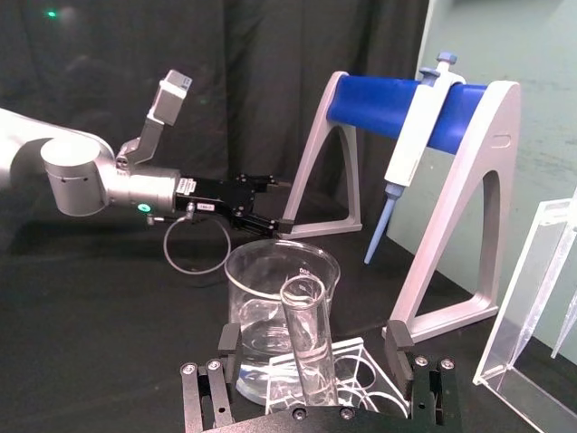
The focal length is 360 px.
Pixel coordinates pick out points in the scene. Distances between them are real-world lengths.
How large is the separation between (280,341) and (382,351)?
0.593 ft

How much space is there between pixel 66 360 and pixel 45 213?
391 millimetres

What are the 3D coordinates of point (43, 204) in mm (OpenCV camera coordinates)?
(-461, -23, 663)

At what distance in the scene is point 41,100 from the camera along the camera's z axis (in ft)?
2.410

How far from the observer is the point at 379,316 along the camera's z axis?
0.449 m

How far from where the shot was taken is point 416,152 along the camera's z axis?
1.212 ft

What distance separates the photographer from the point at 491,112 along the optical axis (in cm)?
31.8

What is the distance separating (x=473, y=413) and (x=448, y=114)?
0.943ft

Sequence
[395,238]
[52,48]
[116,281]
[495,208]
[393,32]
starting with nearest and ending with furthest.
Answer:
[495,208] < [116,281] < [52,48] < [393,32] < [395,238]

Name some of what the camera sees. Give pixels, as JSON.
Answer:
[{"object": "tube", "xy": [302, 308]}]

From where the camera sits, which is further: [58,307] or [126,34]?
[126,34]

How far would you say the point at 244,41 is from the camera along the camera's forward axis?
81.7 cm

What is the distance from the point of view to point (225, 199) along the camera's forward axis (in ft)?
1.468

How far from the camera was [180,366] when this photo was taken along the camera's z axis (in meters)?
0.343

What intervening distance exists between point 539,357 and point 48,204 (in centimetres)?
79.8

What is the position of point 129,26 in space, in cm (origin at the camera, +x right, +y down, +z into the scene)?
(-32.8, -39.1, 72.7)

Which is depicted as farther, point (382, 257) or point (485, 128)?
point (382, 257)

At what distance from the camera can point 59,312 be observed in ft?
1.299
